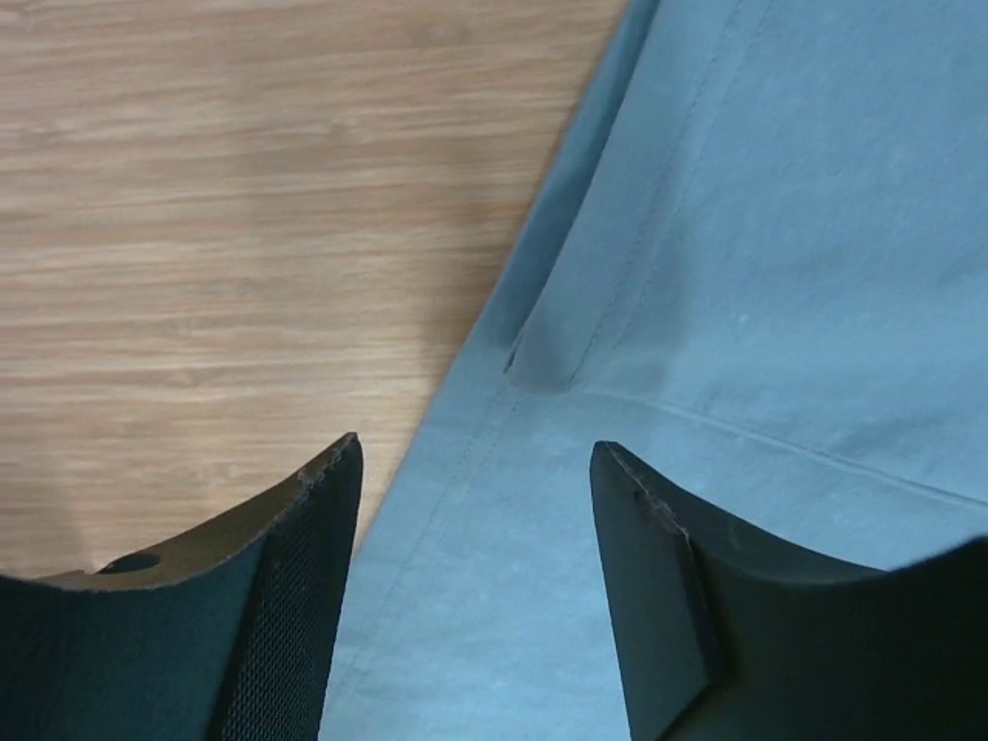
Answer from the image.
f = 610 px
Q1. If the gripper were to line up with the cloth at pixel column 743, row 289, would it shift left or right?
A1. right

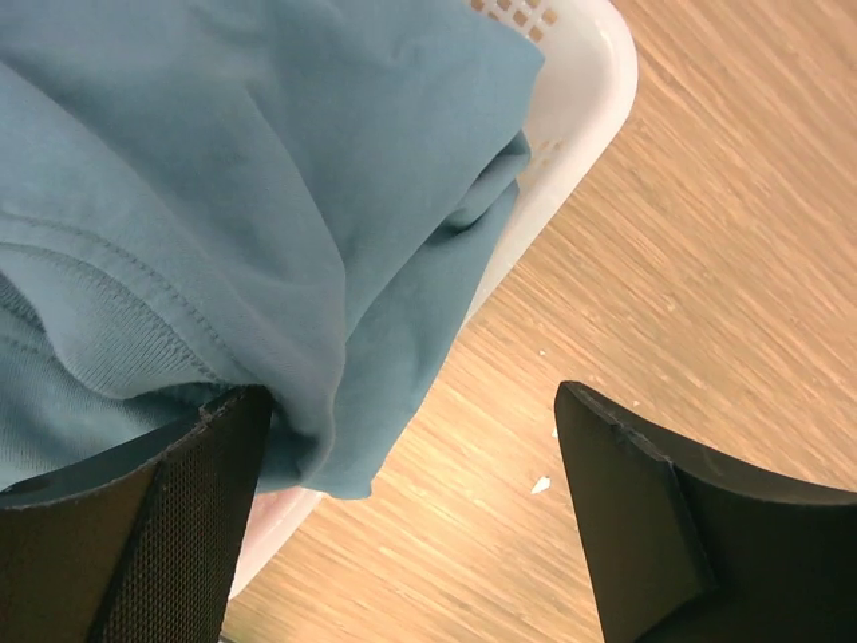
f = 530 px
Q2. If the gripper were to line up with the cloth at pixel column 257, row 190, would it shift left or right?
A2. left

